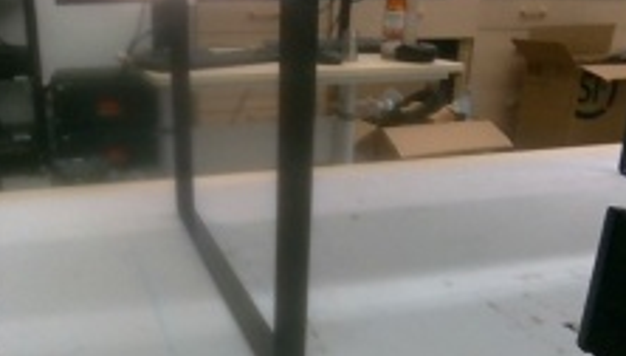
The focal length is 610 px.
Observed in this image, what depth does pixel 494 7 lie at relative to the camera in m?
2.884

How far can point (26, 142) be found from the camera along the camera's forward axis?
8.484 feet

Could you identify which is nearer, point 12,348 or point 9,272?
point 12,348

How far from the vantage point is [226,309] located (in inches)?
10.79

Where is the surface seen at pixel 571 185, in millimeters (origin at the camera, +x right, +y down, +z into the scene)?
(191, 6, 495)

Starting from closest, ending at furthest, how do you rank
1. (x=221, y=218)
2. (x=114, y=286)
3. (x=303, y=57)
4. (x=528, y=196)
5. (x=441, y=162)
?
(x=303, y=57)
(x=114, y=286)
(x=221, y=218)
(x=528, y=196)
(x=441, y=162)

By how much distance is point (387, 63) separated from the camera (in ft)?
5.121

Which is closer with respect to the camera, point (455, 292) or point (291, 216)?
point (291, 216)

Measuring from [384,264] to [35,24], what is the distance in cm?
270.9

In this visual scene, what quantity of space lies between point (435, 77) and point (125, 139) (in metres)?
1.615

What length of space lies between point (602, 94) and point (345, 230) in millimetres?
2631

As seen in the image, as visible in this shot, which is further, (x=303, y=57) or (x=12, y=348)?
(x=12, y=348)

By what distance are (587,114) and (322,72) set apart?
1.711 metres

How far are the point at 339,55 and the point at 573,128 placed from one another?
60.09 inches

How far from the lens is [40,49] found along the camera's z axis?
2809mm

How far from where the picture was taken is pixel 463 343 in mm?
261

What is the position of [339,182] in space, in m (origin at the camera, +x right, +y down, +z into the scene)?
(0.018, 0.004, 0.475)

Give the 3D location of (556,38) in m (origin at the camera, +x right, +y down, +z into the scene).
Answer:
(1.093, -0.633, 3.014)

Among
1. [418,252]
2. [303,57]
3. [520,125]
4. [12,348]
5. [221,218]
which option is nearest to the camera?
[303,57]

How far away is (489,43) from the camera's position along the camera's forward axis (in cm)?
291.8

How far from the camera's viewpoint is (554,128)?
2804 millimetres

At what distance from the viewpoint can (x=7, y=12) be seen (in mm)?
2735

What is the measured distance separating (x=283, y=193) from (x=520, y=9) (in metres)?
2.973
